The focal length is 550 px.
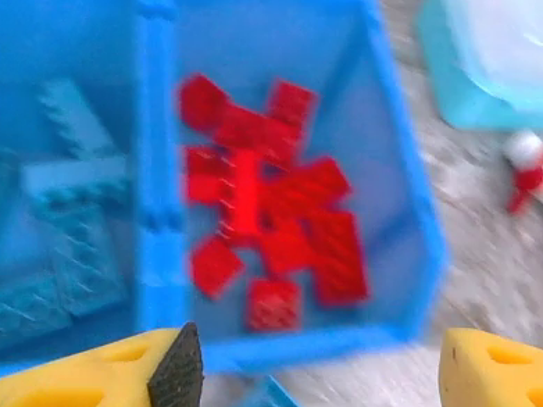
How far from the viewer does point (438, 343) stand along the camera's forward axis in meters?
0.40

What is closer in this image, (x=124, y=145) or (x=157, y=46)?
(x=157, y=46)

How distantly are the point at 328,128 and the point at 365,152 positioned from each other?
68 millimetres

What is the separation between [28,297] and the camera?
0.33 metres

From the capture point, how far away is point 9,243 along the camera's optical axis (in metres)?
0.36

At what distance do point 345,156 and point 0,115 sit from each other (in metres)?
0.25

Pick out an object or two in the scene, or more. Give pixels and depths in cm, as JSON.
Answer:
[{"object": "red bricks", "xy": [275, 210], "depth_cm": 38.3}]

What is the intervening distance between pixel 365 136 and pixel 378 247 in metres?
0.08

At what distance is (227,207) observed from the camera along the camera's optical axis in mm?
371

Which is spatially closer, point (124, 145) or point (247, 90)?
point (124, 145)

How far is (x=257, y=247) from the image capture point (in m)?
0.38

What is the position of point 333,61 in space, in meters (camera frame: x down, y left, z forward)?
(-0.109, -0.048, 0.410)

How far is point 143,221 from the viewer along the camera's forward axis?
10.71 inches

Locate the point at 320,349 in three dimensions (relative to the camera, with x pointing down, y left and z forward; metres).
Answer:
(0.083, -0.028, 0.319)

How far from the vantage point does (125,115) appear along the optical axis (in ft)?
1.35

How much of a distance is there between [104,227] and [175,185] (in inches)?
4.06

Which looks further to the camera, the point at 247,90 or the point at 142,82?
the point at 247,90

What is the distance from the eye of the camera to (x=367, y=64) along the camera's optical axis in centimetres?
36.3
